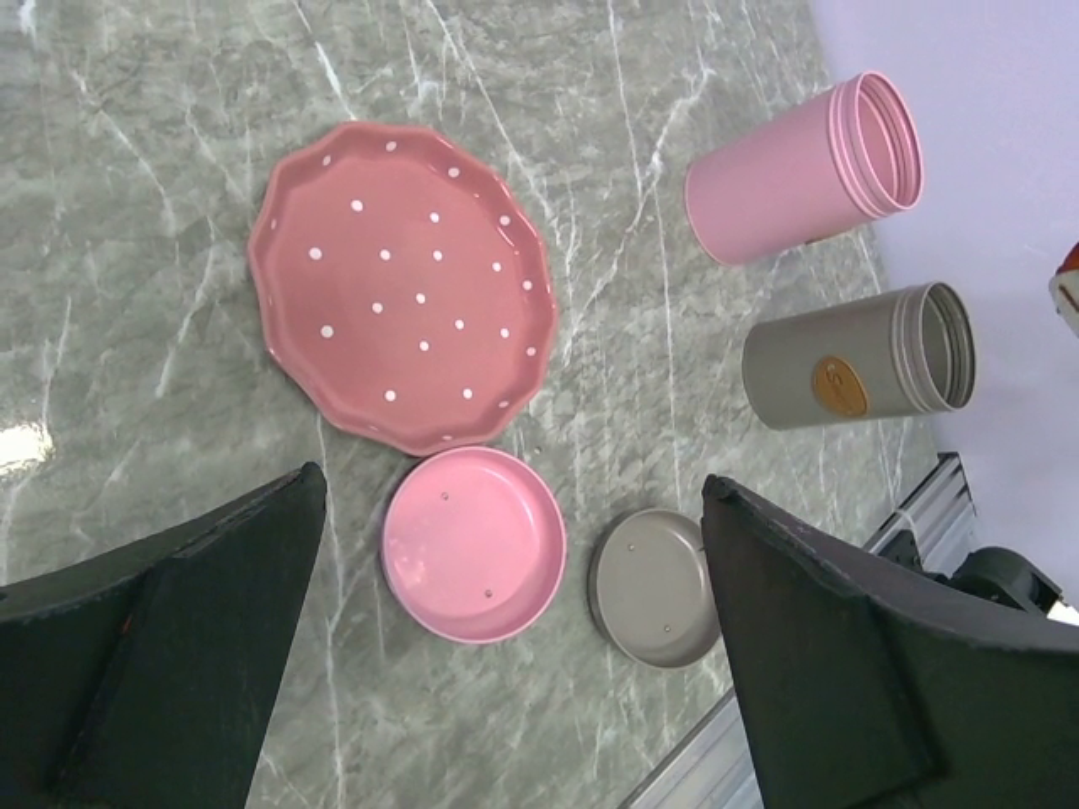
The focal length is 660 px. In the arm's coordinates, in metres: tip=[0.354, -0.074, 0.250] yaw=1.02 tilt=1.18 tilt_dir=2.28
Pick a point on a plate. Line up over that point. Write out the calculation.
Plate: at (398, 260)
Spot straight below the gripper: (253, 514)
Error right in the image ~ 0.066 m
Error up in the image ~ 0.152 m
Image right, in the arm's axes = (cos(yaw), sin(yaw)) = (cos(1.02), sin(1.02)) = (0.523, 0.852)
Image up, in the arm's axes = (-sin(yaw), cos(yaw)) = (-0.852, 0.523)
Move = error right * image right + error up * image up = 0.066 * (0.523, 0.852) + 0.152 * (-0.852, 0.523) = (-0.095, 0.136) m
Target = tip + move = (0.354, -0.074) + (-0.095, 0.136) = (0.259, 0.062) m
Distance to move = sqrt((-0.095)**2 + 0.136**2) = 0.166 m
Lined up before moving (within 0.02 m)? 0.166 >= 0.02, so no
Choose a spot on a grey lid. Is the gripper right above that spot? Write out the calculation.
Grey lid: at (649, 589)
Spot straight below the gripper: (253, 514)
Error right in the image ~ 0.281 m
Error up in the image ~ -0.046 m
Image right, in the arm's axes = (cos(yaw), sin(yaw)) = (cos(1.02), sin(1.02)) = (0.523, 0.852)
Image up, in the arm's axes = (-sin(yaw), cos(yaw)) = (-0.852, 0.523)
Move = error right * image right + error up * image up = 0.281 * (0.523, 0.852) + (-0.046) * (-0.852, 0.523) = (0.186, 0.215) m
Target = tip + move = (0.354, -0.074) + (0.186, 0.215) = (0.540, 0.141) m
Distance to move = sqrt(0.186**2 + 0.215**2) = 0.284 m
Lined up (within 0.02 m)? 0.284 >= 0.02, so no
